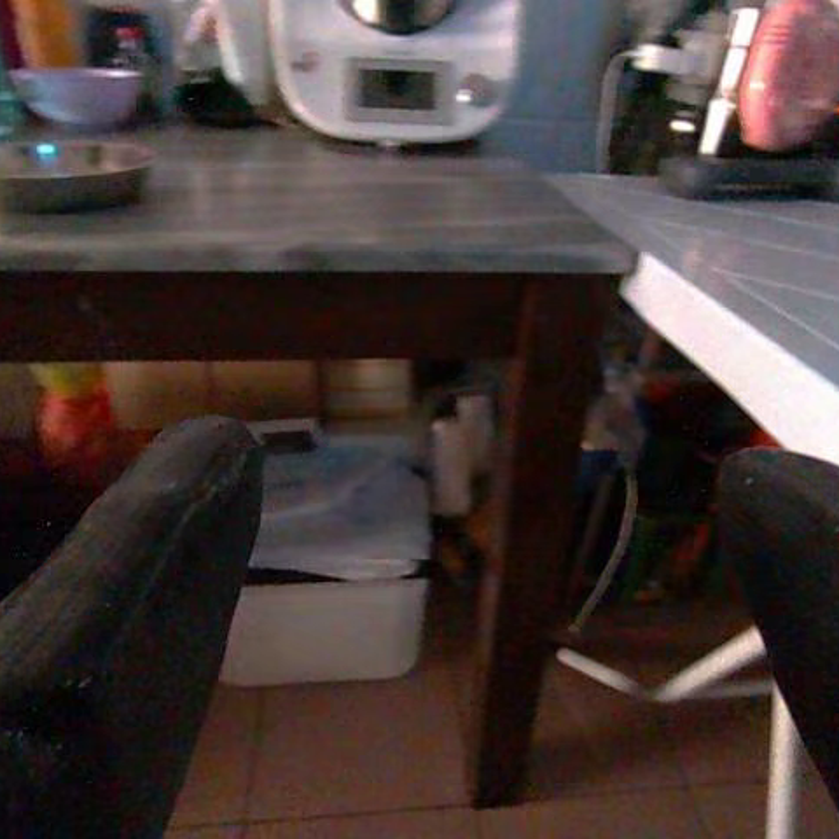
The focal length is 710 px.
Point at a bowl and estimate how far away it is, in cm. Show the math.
Pixel: (79, 97)
Endpoints: (76, 69), (76, 128)
Apparent size = 128 - 69 = 59 px
True size ≈ 6.8 cm
Distance from the camera = focal length * true size / apparent size = 710 * 6.8 / 59 = 81.8 cm
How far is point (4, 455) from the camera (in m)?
1.03
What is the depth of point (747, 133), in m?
0.73
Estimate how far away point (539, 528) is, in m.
0.63
